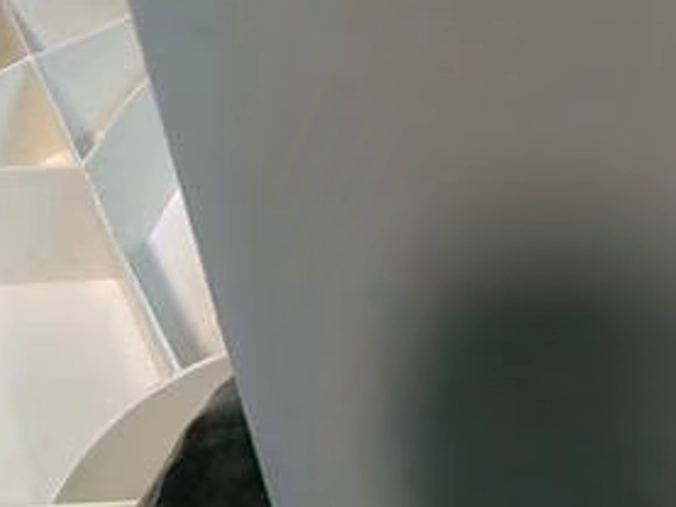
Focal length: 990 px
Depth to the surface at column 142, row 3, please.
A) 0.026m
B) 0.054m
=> B) 0.054m
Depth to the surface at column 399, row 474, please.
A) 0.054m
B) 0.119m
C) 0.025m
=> A) 0.054m
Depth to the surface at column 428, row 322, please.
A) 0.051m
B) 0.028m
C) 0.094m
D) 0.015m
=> A) 0.051m
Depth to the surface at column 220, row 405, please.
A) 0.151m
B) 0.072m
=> B) 0.072m
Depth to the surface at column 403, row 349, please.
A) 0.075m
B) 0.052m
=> B) 0.052m
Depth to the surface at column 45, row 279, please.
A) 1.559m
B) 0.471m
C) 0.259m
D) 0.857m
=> C) 0.259m
